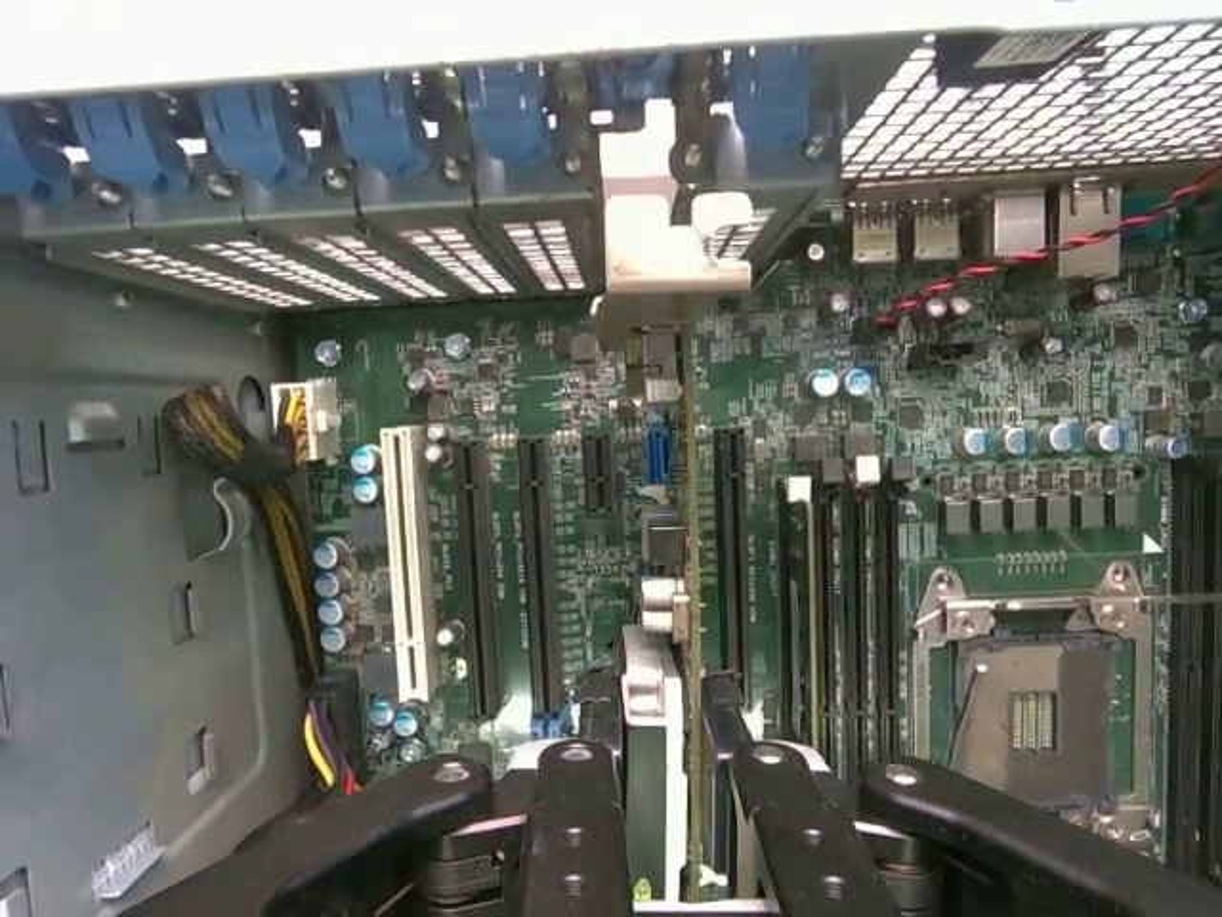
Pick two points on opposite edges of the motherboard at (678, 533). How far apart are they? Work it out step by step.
True size ≈ 27.4 cm
Edge pixels: (316, 533), (1173, 533)
Size in the image = 1173 - 316 = 857 px
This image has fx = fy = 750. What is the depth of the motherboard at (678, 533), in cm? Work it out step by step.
Depth = focal length · true size / size in the image = 750 · 27.4 / 857 = 24.0 cm
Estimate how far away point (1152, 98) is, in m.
0.15
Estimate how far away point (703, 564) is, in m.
0.24
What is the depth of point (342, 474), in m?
0.24
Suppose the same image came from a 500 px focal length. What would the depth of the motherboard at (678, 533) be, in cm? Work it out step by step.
Depth = focal length · true size / size in the image = 500 · 27.4 / 857 = 16.0 cm
